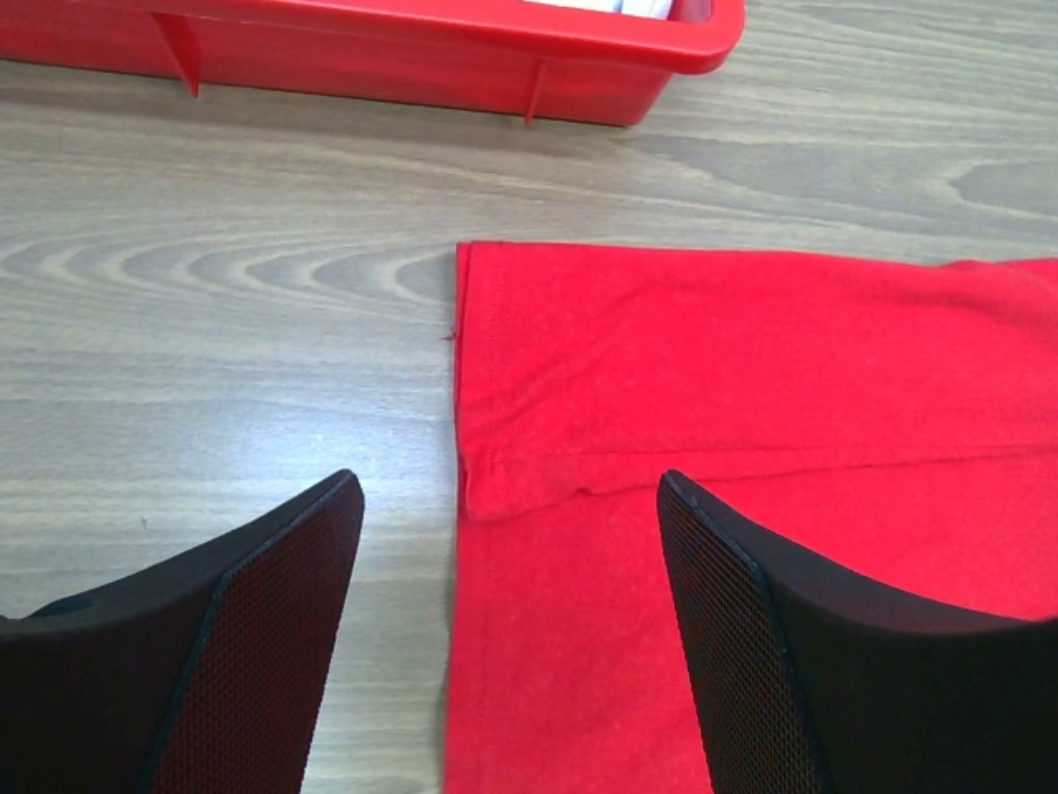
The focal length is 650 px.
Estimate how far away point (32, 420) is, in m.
0.254
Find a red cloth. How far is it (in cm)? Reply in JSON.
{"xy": [865, 404], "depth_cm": 31.4}
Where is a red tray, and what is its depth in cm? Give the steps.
Pixel: (501, 57)
Edges: (53, 62), (719, 62)
Size in pixels = 719 − 53 = 666 px
Real size ≈ 27.9 cm
Distance from the camera = focal length × real size ÷ size in pixels = 650 × 27.9 ÷ 666 = 27.2 cm
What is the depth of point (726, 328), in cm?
30.6
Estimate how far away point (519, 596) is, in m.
0.272
